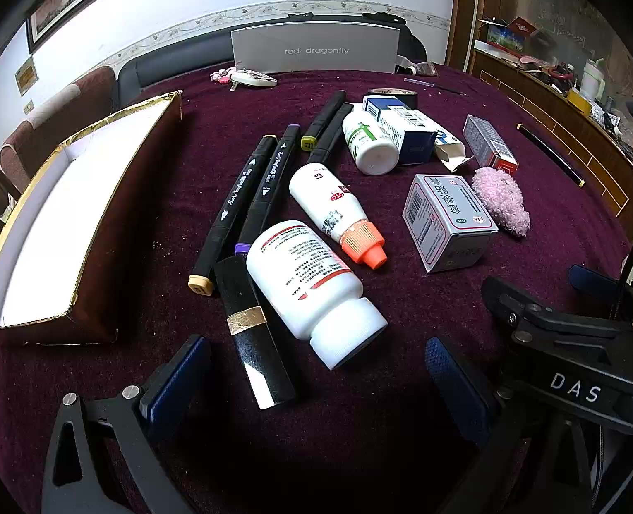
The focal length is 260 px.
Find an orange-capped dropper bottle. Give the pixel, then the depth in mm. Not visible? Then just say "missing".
(335, 213), 131 millimetres
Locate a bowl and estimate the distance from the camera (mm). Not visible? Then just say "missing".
missing
